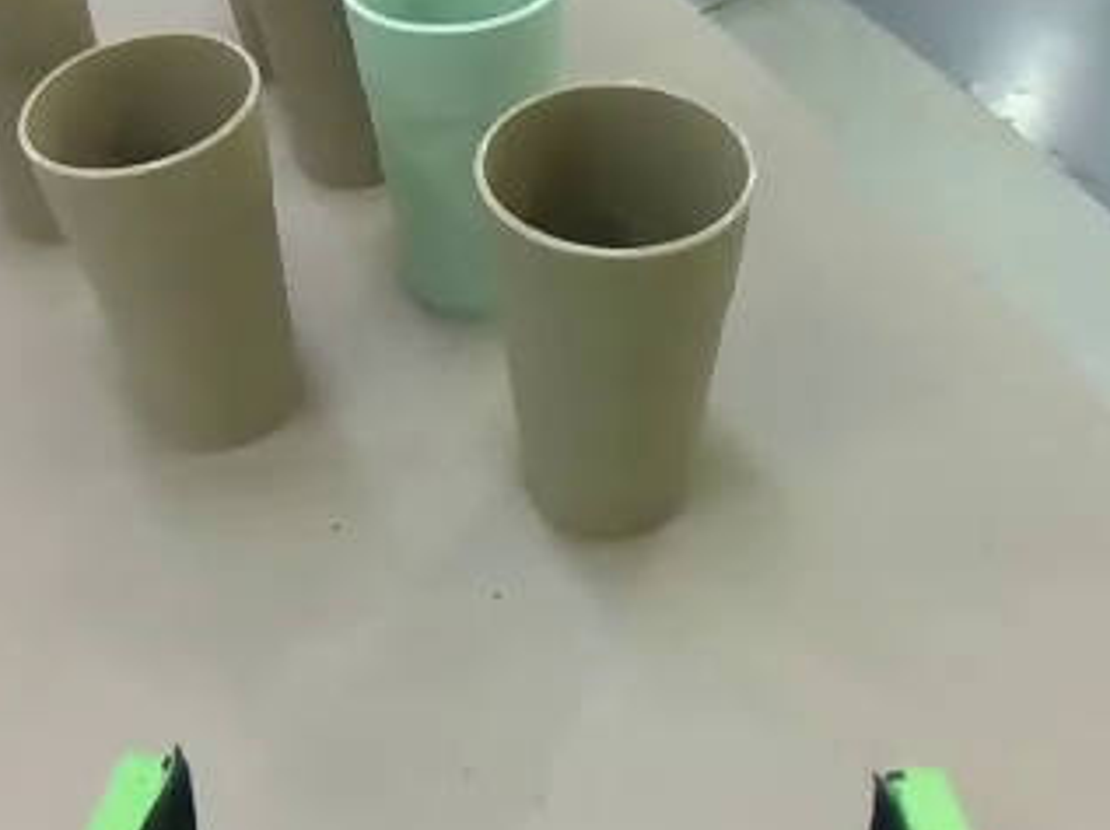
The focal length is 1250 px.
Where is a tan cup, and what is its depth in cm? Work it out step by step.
Position in the image: (618, 187)
Edge pixels: (504, 325), (729, 292)
Size in pixels = √((729 − 504)² + (325 − 292)²) = 227 px
Real size ≈ 7.4 cm
Depth = focal length × real size ÷ size in pixels = 1250 × 7.4 ÷ 227 = 40.7 cm
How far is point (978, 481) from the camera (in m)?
0.49
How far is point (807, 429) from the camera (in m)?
0.51
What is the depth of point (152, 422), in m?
0.53
